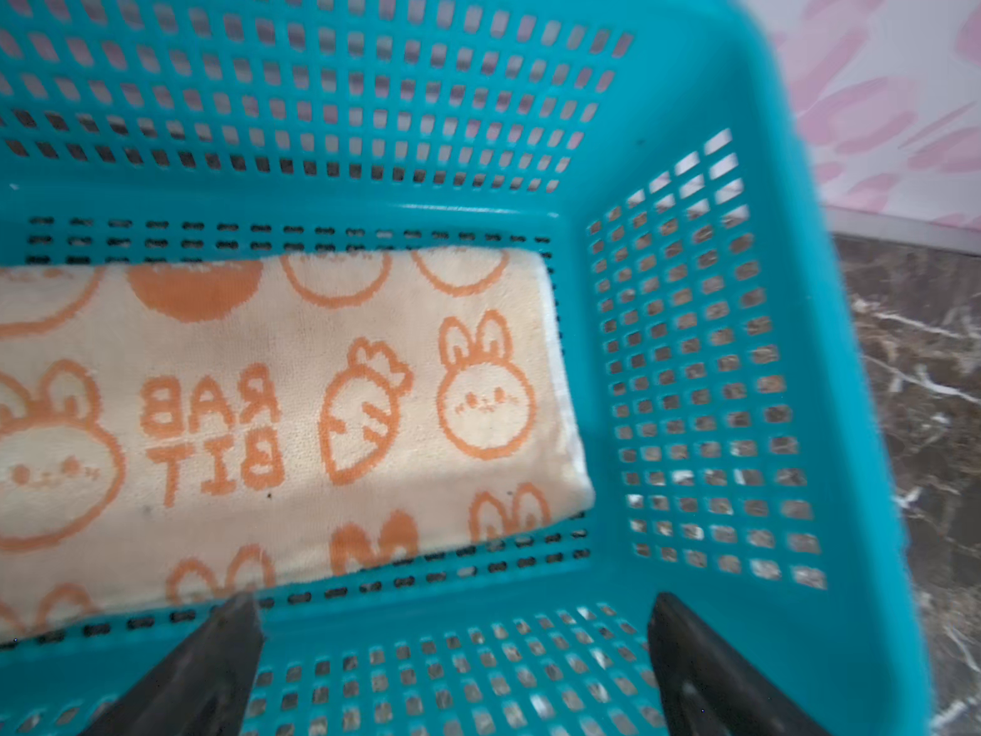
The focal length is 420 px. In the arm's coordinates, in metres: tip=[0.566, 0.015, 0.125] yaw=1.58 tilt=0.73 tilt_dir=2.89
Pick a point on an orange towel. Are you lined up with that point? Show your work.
Orange towel: pixel (228, 418)
Going straight down, the gripper lands at: (398, 558)
Offset right in the picture ≈ -0.071 m
Offset up in the picture ≈ 0.053 m
Picture right, in the arm's axes = (cos(yaw), sin(yaw)) = (cos(1.58), sin(1.58)) = (-0.009, 1.000)
Picture up, in the arm's axes = (-sin(yaw), cos(yaw)) = (-1.000, -0.009)
Move = offset right · picture right + offset up · picture up = -0.071 · (-0.009, 1.000) + 0.053 · (-1.000, -0.009) = (-0.052, -0.071) m
New position = tip + move = (0.566, 0.015) + (-0.052, -0.071) = (0.514, -0.056) m
Length of the move = √((-0.052)² + (-0.071)²) = 0.088 m
Lined up (within 0.02 m)? 0.088 ≥ 0.02, so no
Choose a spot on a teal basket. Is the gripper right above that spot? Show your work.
Teal basket: pixel (841, 391)
Going straight down, the gripper lands at: (398, 558)
Offset right in the picture ≈ 0.133 m
Offset up in the picture ≈ 0.054 m
Picture right, in the arm's axes = (cos(yaw), sin(yaw)) = (cos(1.58), sin(1.58)) = (-0.009, 1.000)
Picture up, in the arm's axes = (-sin(yaw), cos(yaw)) = (-1.000, -0.009)
Move = offset right · picture right + offset up · picture up = 0.133 · (-0.009, 1.000) + 0.054 · (-1.000, -0.009) = (-0.055, 0.133) m
New position = tip + move = (0.566, 0.015) + (-0.055, 0.133) = (0.511, 0.148) m
Length of the move = √((-0.055)² + 0.133²) = 0.144 m
Lined up (within 0.02 m)? 0.144 ≥ 0.02, so no
